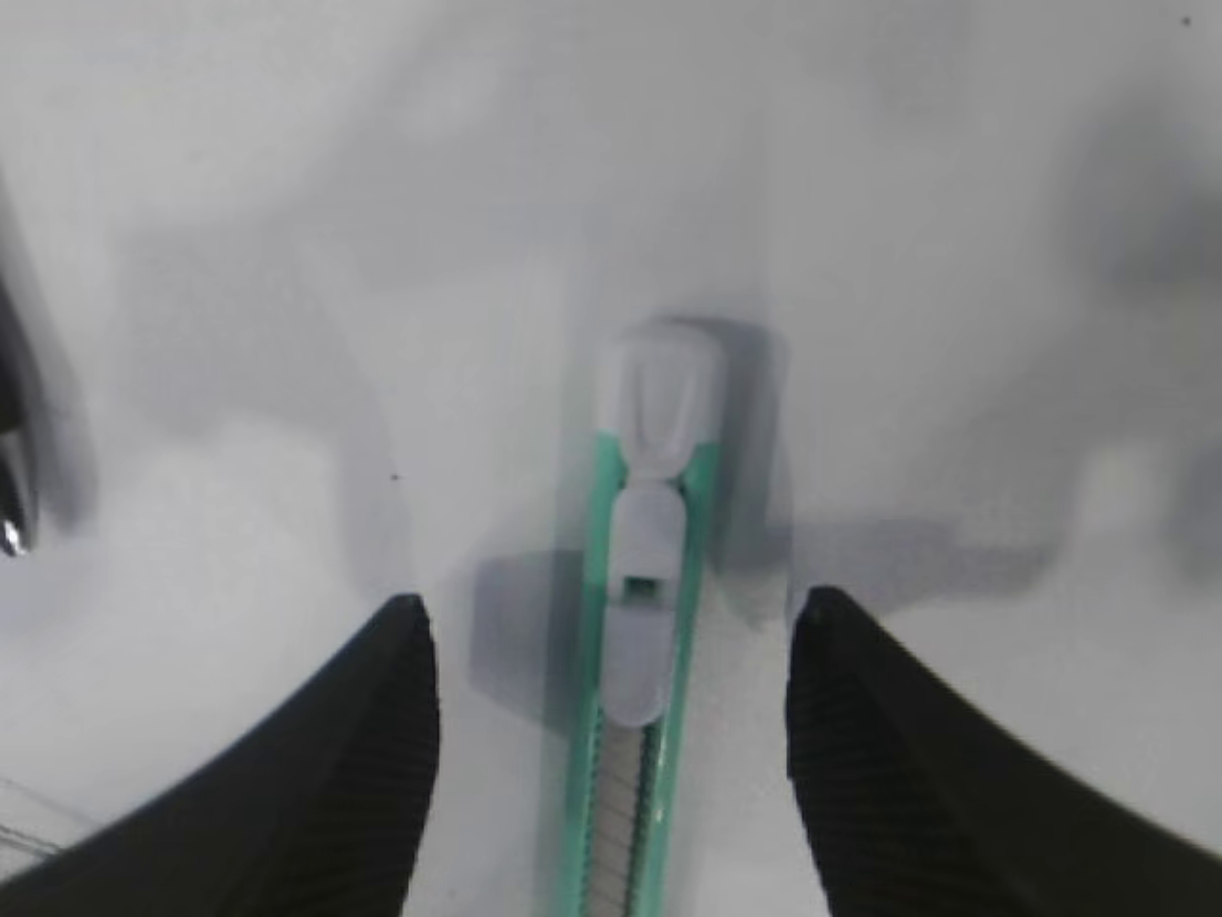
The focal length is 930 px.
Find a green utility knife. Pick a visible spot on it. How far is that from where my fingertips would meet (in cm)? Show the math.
Where the fingertips would meet: pixel (605, 619), depth ≈ 12.1 cm
Green utility knife: pixel (663, 373), depth ≈ 10.8 cm
Ahead = object depth - fingertip depth = 10.8 - 12.1 = -1.3 cm
Right of the fingertips ≈ 0.7 cm
Down from the fingertips ≈ -3.1 cm
Straight-line distance = sqrt(ahead^2 + right^2 + down^2) = sqrt((-1.3)^2 + 0.7^2 + (-3.1)^2) = 3.4 cm
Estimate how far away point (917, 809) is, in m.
0.076
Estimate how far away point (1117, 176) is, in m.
0.114
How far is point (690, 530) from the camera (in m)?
0.115
